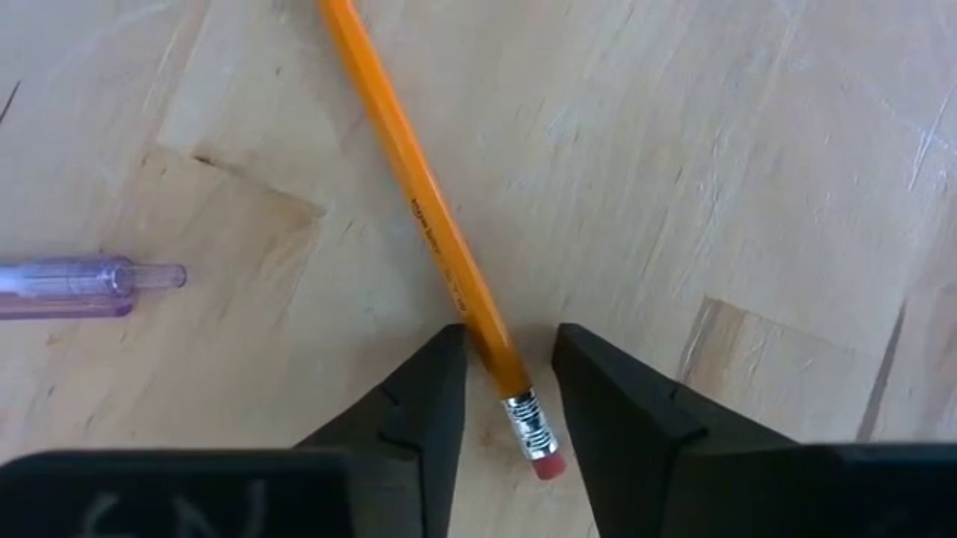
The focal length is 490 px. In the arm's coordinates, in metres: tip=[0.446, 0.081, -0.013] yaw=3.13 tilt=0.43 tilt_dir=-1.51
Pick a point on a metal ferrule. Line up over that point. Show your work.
Metal ferrule: at (530, 425)
Spot straight below the gripper: (523, 351)
Gap right in the picture ≈ 0.001 m
Gap up in the picture ≈ -0.015 m
Picture right, in the arm's axes = (cos(yaw), sin(yaw)) = (cos(3.13), sin(3.13)) = (-1.000, 0.012)
Picture up, in the arm's axes = (-sin(yaw), cos(yaw)) = (-0.012, -1.000)
Move = gap right × picture right + gap up × picture up = 0.001 × (-1.000, 0.012) + (-0.015) × (-0.012, -1.000) = (-0.001, 0.015) m
New position = tip + move = (0.446, 0.081) + (-0.001, 0.015) = (0.445, 0.096) m
Length of the move = √((-0.001)² + 0.015²) = 0.015 m
Lined up before the move (within 0.02 m)? 0.015 < 0.02, so yes
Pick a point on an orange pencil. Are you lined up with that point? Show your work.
Orange pencil: at (361, 59)
Spot straight below the gripper: (523, 351)
Gap right in the picture ≈ -0.036 m
Gap up in the picture ≈ 0.064 m
Picture right, in the arm's axes = (cos(yaw), sin(yaw)) = (cos(3.13), sin(3.13)) = (-1.000, 0.012)
Picture up, in the arm's axes = (-sin(yaw), cos(yaw)) = (-0.012, -1.000)
Move = gap right × picture right + gap up × picture up = -0.036 × (-1.000, 0.012) + 0.064 × (-0.012, -1.000) = (0.035, -0.064) m
New position = tip + move = (0.446, 0.081) + (0.035, -0.064) = (0.481, 0.017) m
Length of the move = √(0.035² + (-0.064)²) = 0.073 m
Lined up (within 0.02 m)? 0.073 ≥ 0.02, so no
